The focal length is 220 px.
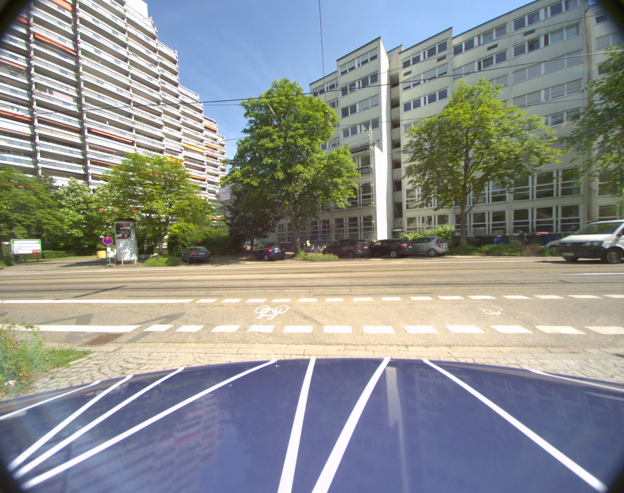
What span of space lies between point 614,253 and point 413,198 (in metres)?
23.8

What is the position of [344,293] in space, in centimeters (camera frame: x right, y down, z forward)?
(98, 139, 687)

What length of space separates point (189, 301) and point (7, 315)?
4726 mm

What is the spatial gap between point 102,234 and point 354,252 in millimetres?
39711

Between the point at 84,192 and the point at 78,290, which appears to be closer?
the point at 78,290

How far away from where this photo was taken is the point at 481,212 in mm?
26237

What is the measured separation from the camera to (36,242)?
3103 centimetres

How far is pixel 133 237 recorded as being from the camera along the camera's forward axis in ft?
67.0

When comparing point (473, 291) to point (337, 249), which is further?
point (337, 249)

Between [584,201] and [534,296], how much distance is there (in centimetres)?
2713

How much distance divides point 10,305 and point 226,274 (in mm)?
6967

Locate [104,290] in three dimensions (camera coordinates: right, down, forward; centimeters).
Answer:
(-825, 166, 866)

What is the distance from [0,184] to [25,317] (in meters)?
28.2

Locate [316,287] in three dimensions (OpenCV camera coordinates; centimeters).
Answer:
(13, 135, 768)

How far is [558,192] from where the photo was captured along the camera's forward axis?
22.7 m

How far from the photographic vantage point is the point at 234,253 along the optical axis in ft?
80.7

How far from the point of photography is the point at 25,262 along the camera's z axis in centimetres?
2704

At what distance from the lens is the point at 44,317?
5.71 metres

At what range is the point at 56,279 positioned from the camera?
12.6m

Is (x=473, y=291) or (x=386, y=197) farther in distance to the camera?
(x=386, y=197)

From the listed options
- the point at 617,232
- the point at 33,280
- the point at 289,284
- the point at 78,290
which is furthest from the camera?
the point at 33,280

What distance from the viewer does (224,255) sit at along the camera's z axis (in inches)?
956

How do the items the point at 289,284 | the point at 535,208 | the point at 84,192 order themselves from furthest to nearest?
the point at 84,192, the point at 535,208, the point at 289,284
